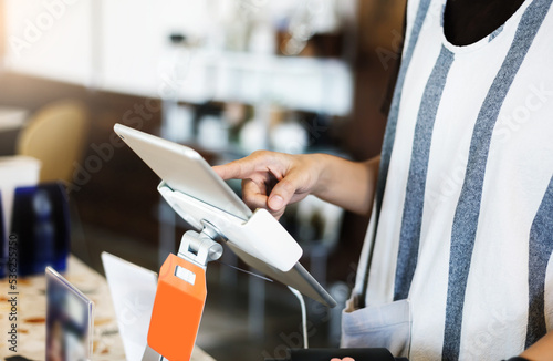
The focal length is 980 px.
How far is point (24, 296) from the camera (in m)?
1.276
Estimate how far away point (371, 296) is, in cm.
117.7
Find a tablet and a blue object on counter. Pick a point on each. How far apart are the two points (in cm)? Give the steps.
Tablet: at (222, 210), depth: about 82.6 cm
Blue object on counter: at (41, 227), depth: about 133.0 cm
Offset across the image: about 27.6 cm
Depth offset = 133.0 - 82.6 = 50.4 cm
Total distance = sqrt(offset across the image^2 + depth offset^2) = sqrt(27.6^2 + 50.4^2) = 57.5 cm
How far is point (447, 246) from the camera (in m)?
1.022
